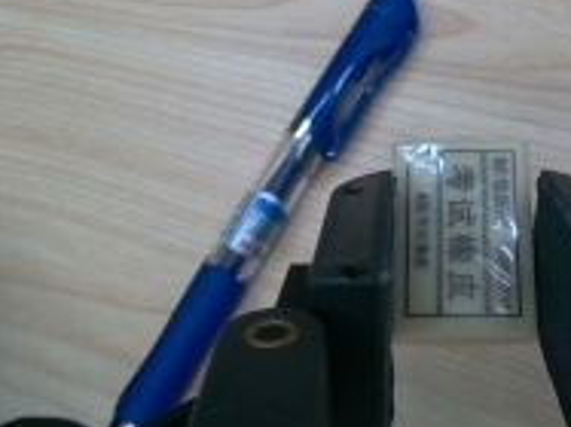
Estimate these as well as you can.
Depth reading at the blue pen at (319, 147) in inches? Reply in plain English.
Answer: The range from the camera to the blue pen at (319, 147) is 6 in.
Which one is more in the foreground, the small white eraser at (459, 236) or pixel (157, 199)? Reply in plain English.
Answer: The small white eraser at (459, 236) and pixel (157, 199) differ in depth, and the closer of them is the small white eraser at (459, 236).
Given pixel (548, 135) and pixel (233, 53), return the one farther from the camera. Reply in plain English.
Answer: Looking at pixel (548, 135) and pixel (233, 53), the one further back is pixel (233, 53).
